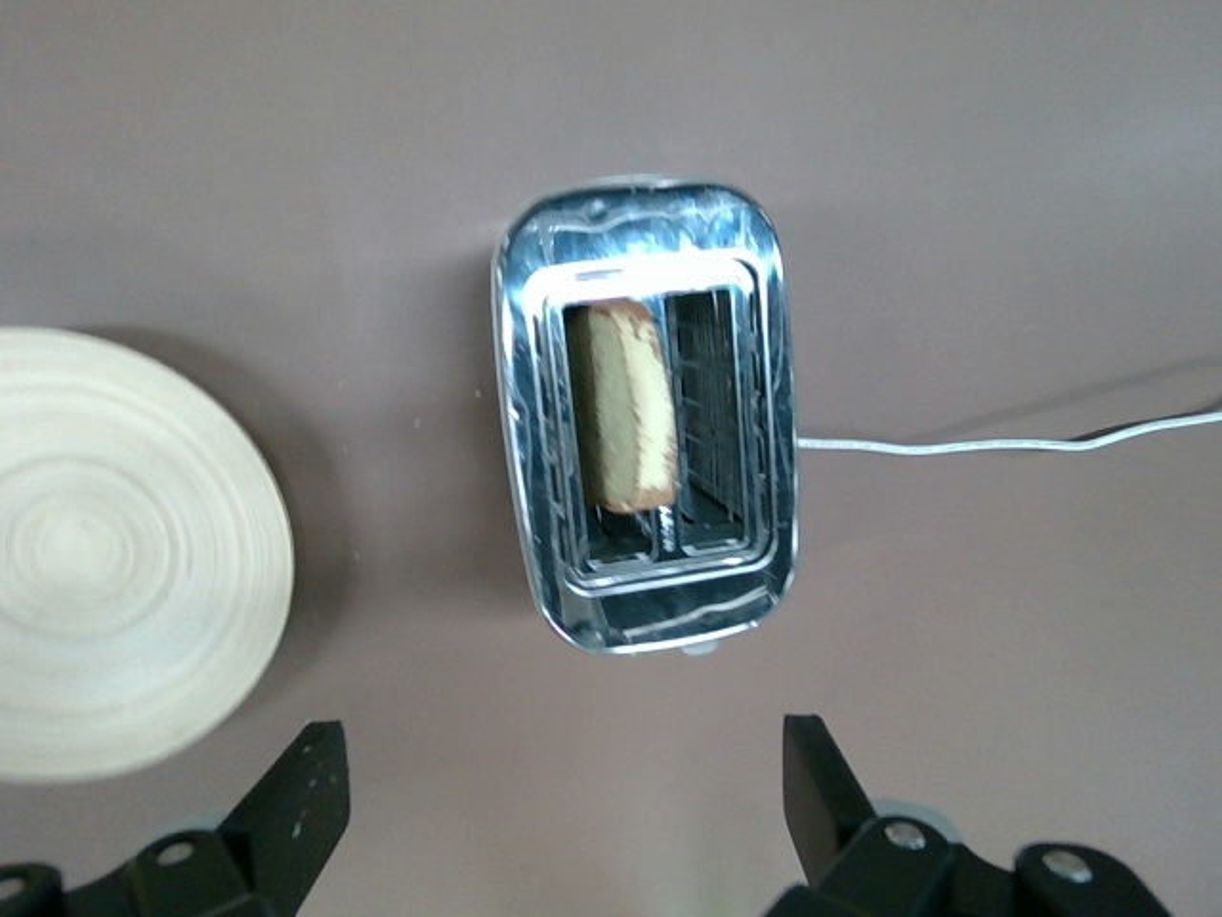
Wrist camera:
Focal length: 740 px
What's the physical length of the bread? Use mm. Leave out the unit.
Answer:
102
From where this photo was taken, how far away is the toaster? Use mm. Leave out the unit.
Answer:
402
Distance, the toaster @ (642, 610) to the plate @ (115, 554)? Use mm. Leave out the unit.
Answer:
384
